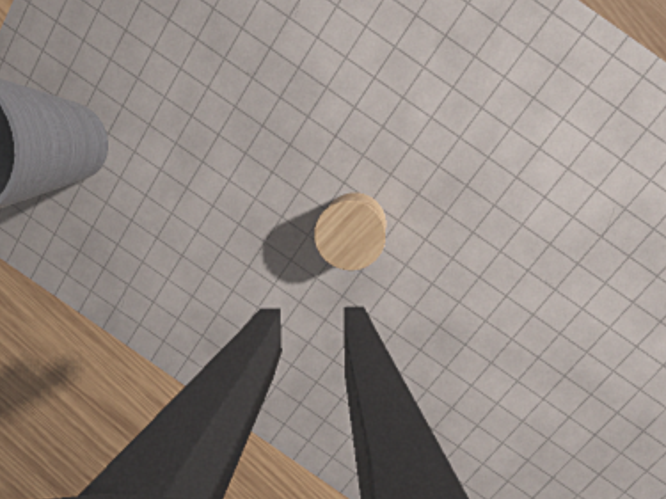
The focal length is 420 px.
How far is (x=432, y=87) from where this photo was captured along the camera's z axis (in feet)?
0.92

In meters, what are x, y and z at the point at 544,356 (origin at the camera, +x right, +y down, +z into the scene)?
(0.159, 0.078, 0.318)

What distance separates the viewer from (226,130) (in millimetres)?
305

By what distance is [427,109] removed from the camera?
0.28 m

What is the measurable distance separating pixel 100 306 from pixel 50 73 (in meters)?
0.19

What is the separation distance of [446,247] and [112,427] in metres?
0.33

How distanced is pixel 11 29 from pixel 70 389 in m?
0.29

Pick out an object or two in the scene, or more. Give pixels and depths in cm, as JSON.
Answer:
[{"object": "cylinder", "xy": [350, 231], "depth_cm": 26.8}]

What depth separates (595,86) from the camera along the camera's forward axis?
10.46 inches

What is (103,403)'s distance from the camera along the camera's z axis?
38.1cm

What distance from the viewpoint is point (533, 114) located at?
275 millimetres

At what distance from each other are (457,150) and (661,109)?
132mm

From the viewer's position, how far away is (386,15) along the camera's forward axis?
0.27m

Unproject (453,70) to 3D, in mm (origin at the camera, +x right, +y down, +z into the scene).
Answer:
(83, -122, 274)

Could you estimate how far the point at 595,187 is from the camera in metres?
0.28
